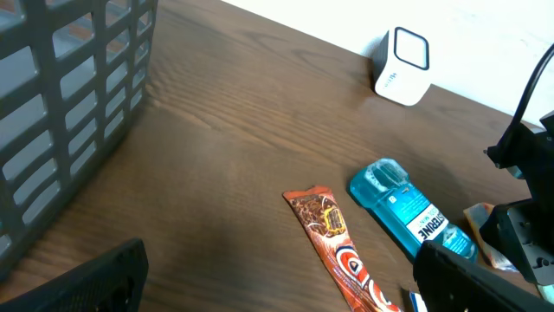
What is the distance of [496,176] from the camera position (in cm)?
45.7

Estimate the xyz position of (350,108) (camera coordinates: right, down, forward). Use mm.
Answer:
(110, -74, 435)

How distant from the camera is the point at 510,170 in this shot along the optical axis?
0.265 m

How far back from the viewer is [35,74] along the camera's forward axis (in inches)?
4.37

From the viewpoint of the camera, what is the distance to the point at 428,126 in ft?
1.591

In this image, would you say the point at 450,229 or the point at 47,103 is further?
the point at 450,229

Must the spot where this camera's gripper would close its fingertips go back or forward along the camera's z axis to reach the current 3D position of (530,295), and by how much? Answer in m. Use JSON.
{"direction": "back", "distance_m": 0.035}

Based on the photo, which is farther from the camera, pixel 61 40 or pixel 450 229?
pixel 450 229

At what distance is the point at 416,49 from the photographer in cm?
49.1

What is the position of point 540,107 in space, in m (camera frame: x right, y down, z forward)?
(0.616, -0.117, 0.655)

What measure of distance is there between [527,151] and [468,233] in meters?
0.139

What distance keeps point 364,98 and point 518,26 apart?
1.166 feet

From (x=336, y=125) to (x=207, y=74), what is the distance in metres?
0.187

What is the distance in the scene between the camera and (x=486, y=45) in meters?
0.562

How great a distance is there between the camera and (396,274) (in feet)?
0.888

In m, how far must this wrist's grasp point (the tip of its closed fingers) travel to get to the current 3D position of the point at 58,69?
0.122

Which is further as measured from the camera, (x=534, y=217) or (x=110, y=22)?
(x=534, y=217)

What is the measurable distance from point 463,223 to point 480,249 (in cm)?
3.7

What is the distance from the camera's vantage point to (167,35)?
39.4cm

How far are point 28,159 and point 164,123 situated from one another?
0.516 ft

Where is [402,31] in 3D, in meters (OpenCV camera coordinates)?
(0.222, -0.225, 0.502)

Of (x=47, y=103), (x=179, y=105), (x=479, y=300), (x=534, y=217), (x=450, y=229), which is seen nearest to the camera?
(x=479, y=300)

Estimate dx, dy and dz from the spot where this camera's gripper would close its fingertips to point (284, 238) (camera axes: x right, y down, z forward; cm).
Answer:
(0.6, 4.0, 15.9)

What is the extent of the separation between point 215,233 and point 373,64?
1.555 feet

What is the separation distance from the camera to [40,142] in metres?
0.144

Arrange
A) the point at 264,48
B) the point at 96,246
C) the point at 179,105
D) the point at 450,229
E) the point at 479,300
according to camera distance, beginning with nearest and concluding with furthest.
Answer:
the point at 479,300 → the point at 96,246 → the point at 450,229 → the point at 179,105 → the point at 264,48

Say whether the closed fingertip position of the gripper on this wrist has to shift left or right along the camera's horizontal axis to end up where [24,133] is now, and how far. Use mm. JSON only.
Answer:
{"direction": "left", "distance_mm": 108}
